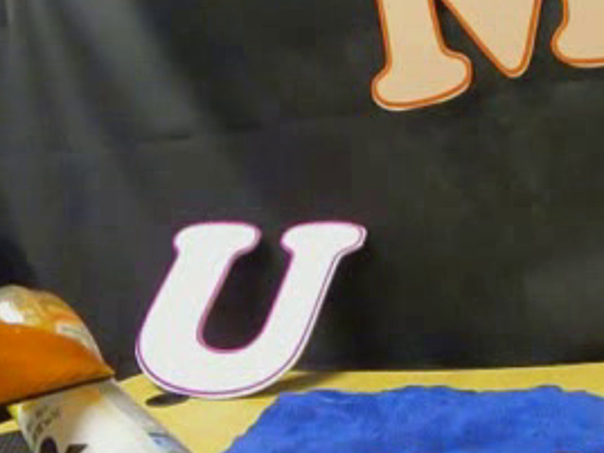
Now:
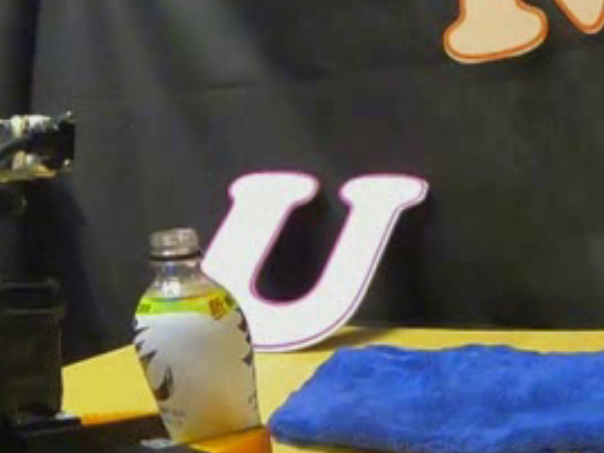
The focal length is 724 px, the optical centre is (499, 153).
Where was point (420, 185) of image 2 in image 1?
[357, 232]
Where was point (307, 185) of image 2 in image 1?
[249, 235]
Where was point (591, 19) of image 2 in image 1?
[514, 62]
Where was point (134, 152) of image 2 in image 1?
[79, 205]
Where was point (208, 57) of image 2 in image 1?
[146, 108]
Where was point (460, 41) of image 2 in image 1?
[388, 89]
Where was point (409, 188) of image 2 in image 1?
[347, 235]
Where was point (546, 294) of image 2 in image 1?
[481, 333]
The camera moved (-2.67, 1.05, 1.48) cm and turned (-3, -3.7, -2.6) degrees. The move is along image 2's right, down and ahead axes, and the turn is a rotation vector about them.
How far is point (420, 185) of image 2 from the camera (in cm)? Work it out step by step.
Same point in image 1: (357, 232)
Lens distortion: too large to triangulate
Estimated depth: about 90.1 cm
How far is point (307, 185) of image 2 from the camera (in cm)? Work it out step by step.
Same point in image 1: (249, 235)
Lens distortion: too large to triangulate
Estimated depth: about 96.3 cm
